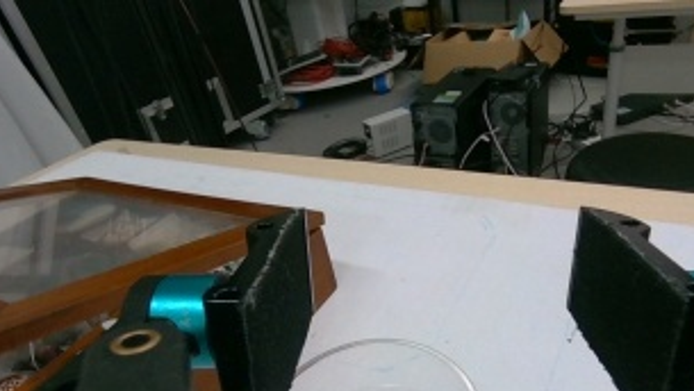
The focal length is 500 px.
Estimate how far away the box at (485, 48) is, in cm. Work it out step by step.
Physical span ≈ 64.1 cm
Edge pixels: (427, 57), (557, 37)
Apparent span = sqrt((557 - 427)^2 + (57 - 37)^2) = 132 px
Depth = focal length * physical span / apparent span = 500 * 64.1 / 132 = 242.8 cm
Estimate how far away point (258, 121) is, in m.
2.476
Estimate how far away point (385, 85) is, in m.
2.827
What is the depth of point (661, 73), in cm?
152.4
